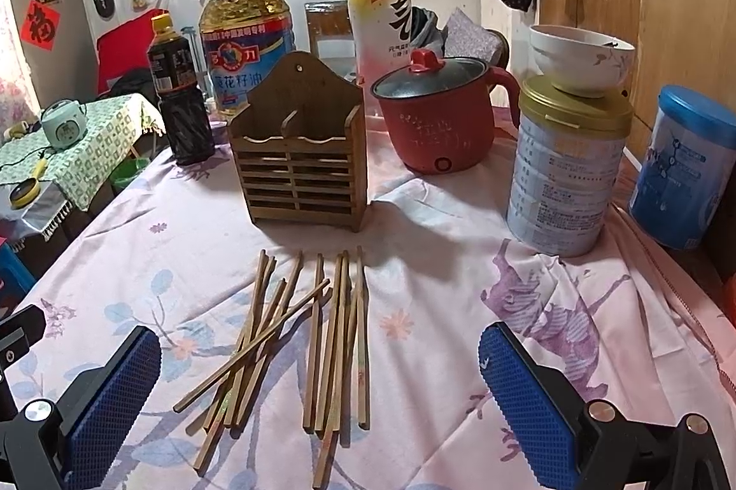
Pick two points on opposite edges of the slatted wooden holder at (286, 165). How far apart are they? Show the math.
Real size ≈ 18.9 cm
Edges: (293, 53), (300, 221)
Size in the image = √((300 - 293)² + (221 - 53)²) = 168 px
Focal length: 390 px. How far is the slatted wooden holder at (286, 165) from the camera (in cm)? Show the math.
Distance = focal length · real size / size in the image = 390 · 18.9 / 168 = 43.9 cm
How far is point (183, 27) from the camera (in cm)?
265.3
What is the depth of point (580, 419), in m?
0.064
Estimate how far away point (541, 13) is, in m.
1.013
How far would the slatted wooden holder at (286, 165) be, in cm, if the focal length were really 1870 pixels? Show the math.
Distance = focal length · real size / size in the image = 1870 · 18.9 / 168 = 210.4 cm
